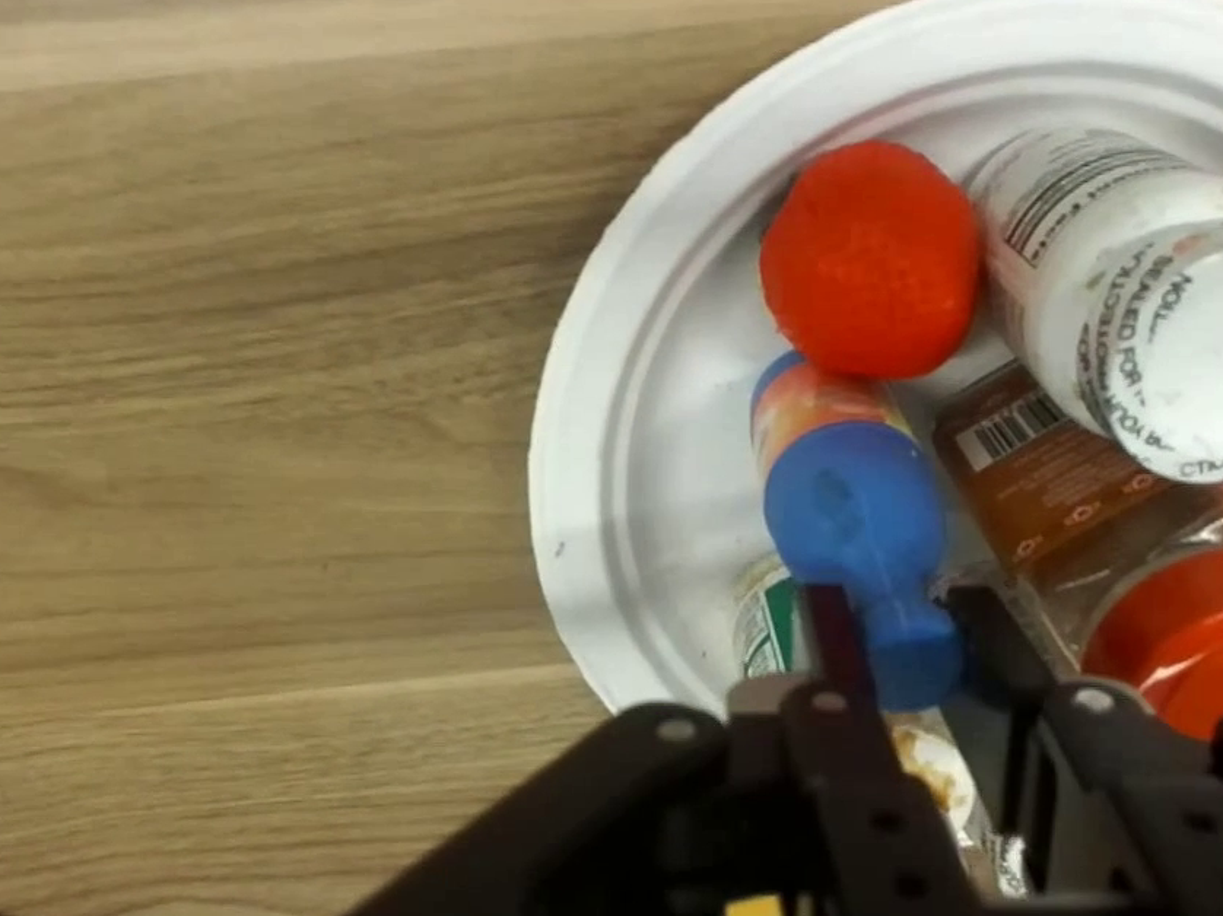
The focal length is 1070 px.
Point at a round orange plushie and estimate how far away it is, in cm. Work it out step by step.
Pixel: (872, 261)
Edge pixels: (817, 368), (933, 167)
Size in the image = √((933 − 817)² + (368 − 167)²) = 232 px
Real size ≈ 4.3 cm
Depth = focal length × real size ÷ size in the image = 1070 × 4.3 ÷ 232 = 19.8 cm
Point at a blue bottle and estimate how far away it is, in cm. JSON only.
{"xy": [855, 506], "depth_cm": 18.1}
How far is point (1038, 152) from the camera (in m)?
0.205
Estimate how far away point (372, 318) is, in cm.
23.9
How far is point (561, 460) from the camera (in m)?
0.234
